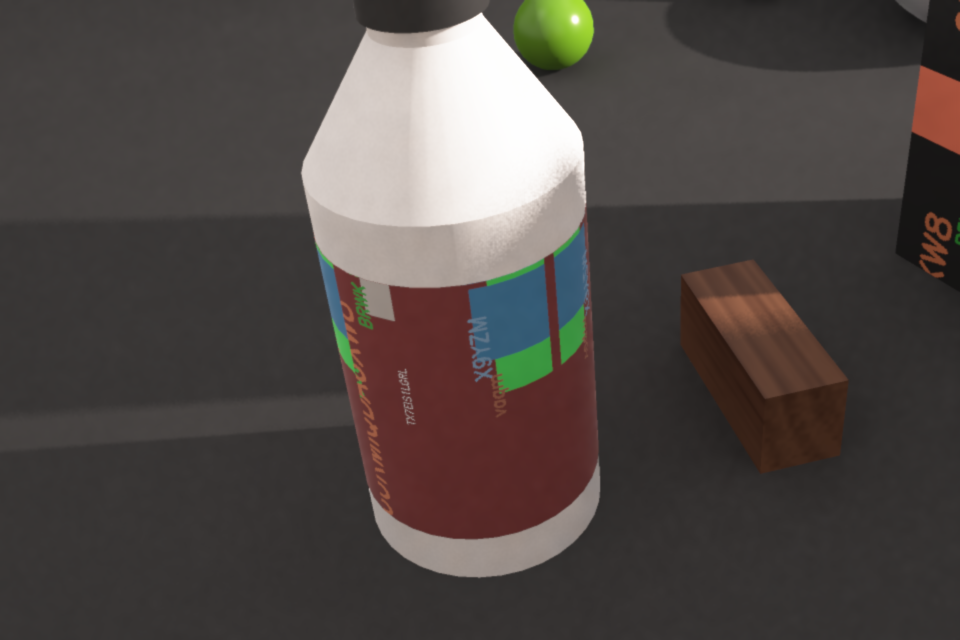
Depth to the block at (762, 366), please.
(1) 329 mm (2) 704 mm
(1) 329 mm
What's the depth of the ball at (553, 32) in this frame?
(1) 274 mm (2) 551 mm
(2) 551 mm
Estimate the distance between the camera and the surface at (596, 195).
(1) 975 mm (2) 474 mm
(2) 474 mm
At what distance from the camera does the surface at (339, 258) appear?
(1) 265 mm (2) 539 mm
(1) 265 mm
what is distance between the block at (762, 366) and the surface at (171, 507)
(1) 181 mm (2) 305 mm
(1) 181 mm
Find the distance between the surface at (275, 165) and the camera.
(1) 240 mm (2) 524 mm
(2) 524 mm
